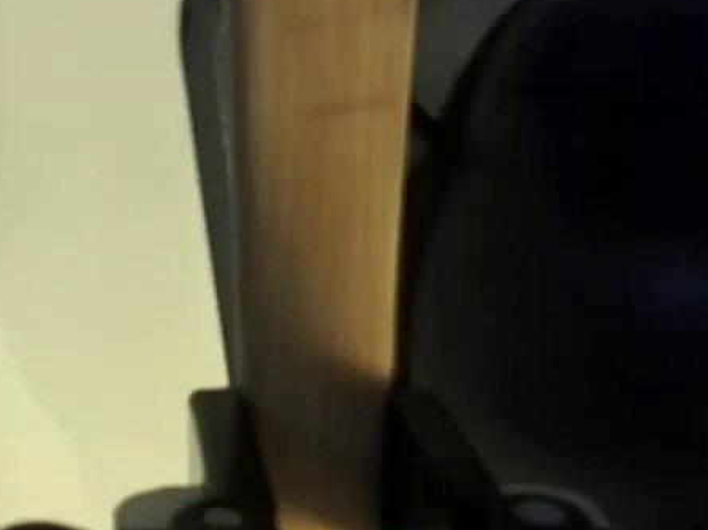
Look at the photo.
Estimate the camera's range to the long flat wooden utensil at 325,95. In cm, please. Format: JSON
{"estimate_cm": 14.1}
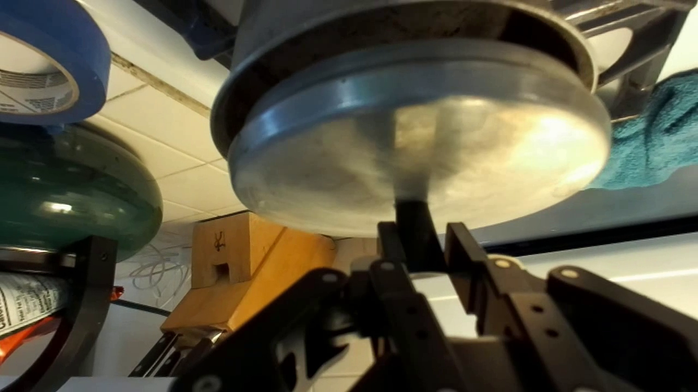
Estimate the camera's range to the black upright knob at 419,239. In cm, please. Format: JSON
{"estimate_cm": 15.3}
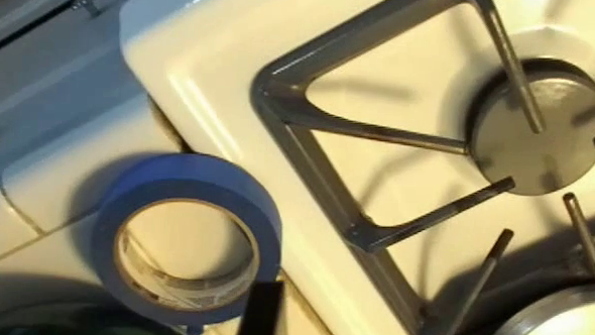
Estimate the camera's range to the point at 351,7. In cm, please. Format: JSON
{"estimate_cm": 37.5}
